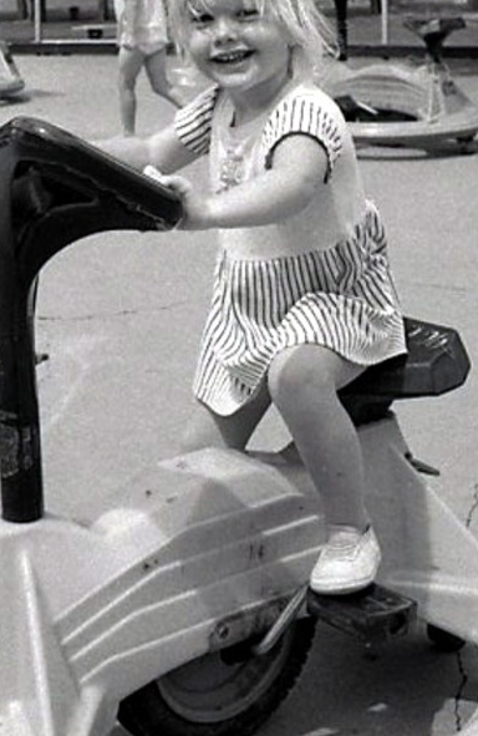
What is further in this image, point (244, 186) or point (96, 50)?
point (96, 50)

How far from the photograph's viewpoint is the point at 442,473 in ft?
13.6

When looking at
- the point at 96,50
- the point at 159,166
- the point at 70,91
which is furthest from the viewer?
the point at 96,50

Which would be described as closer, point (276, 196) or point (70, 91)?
point (276, 196)

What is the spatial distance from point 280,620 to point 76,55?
47.0 feet

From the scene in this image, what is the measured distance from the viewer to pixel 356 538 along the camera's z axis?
274cm

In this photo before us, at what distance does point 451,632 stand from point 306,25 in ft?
3.71

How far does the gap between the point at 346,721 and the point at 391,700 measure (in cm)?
12

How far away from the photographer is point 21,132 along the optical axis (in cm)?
230

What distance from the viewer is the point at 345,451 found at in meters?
2.68

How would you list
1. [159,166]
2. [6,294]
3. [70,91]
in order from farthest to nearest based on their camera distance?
1. [70,91]
2. [159,166]
3. [6,294]

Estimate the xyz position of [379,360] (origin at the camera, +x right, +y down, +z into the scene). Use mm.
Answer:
(246, -13, 2789)

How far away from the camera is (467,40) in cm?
1750

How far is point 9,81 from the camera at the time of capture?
11931 mm

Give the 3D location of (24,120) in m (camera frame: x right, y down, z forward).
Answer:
(-0.32, -0.37, 2.31)

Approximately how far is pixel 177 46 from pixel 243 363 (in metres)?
0.57

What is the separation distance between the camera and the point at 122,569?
101 inches

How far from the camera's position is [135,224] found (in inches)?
93.3

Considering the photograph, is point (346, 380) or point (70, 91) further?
point (70, 91)

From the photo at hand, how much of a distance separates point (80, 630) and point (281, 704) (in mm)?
627

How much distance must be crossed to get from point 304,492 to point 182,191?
681 millimetres

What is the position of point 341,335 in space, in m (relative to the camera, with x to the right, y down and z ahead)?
(0.17, -0.06, 2.69)

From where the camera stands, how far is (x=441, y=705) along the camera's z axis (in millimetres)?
3010
